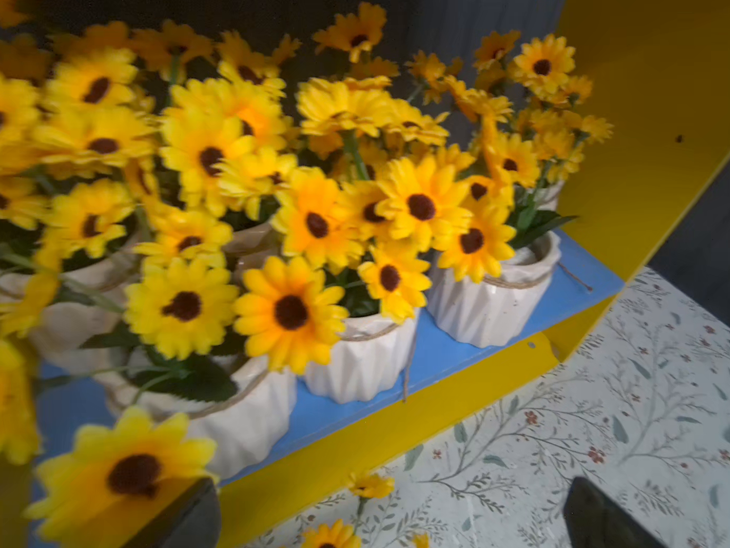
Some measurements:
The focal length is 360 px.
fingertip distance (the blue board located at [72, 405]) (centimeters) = 23
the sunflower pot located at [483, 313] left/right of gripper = right
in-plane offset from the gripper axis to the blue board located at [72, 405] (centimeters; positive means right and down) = [-20, 7]
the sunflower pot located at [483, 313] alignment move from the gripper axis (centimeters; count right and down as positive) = [7, 4]
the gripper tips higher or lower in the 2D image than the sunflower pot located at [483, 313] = lower
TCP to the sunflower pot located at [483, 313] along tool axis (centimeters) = 16
